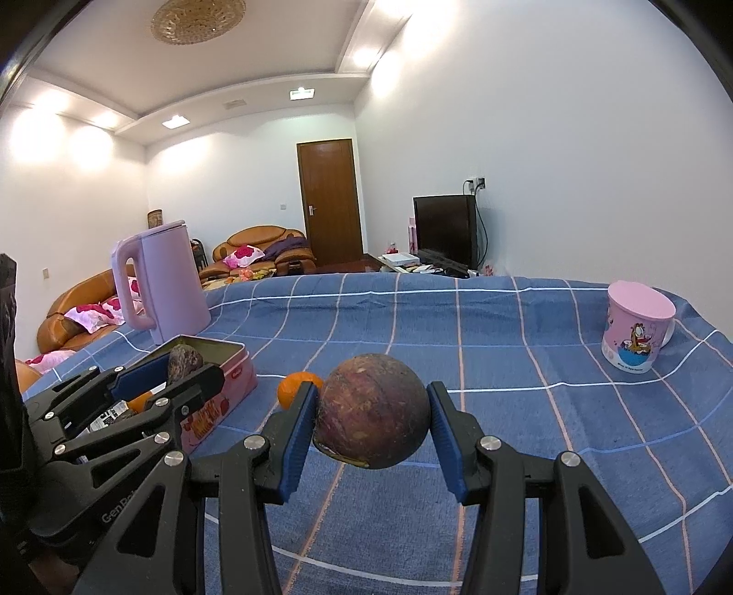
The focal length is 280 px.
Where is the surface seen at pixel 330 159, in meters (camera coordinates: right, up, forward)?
(-0.601, 2.429, 3.902)

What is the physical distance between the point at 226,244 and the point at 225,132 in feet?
6.18

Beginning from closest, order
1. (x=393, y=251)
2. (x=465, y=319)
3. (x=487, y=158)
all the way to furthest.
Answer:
(x=465, y=319) < (x=487, y=158) < (x=393, y=251)

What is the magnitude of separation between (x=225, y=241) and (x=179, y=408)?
14.319ft

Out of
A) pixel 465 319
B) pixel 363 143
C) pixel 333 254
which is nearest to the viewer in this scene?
pixel 465 319

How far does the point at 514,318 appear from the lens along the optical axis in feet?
1.13

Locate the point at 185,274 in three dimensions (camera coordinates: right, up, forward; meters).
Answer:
(-0.336, 0.074, 0.433)

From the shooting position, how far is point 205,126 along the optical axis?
3.12m

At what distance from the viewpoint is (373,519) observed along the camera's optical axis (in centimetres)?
14.4

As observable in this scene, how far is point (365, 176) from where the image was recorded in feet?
12.51

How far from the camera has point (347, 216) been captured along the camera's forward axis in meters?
4.28

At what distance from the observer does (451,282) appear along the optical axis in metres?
0.39

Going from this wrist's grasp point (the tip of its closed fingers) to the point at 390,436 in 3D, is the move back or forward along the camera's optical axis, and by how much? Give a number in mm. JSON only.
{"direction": "back", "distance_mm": 38}

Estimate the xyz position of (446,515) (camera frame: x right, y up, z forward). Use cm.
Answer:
(4.8, -12.6, 13.9)

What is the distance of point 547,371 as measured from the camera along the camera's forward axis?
0.849 ft

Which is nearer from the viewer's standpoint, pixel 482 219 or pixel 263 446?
pixel 263 446

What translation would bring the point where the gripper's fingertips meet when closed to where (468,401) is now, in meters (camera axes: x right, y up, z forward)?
(0.091, -0.043, 0.113)

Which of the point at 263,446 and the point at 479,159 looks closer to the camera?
the point at 263,446

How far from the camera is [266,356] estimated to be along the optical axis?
356mm

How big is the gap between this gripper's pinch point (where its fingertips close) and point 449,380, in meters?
0.17

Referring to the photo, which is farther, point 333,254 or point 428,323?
point 333,254

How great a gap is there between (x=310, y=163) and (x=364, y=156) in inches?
34.13

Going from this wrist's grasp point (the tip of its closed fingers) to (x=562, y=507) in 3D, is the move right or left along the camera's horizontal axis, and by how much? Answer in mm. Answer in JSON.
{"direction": "right", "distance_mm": 46}

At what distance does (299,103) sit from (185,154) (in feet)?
6.46

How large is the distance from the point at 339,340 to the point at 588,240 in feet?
3.57

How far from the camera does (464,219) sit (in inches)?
59.11

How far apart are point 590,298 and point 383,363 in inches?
14.81
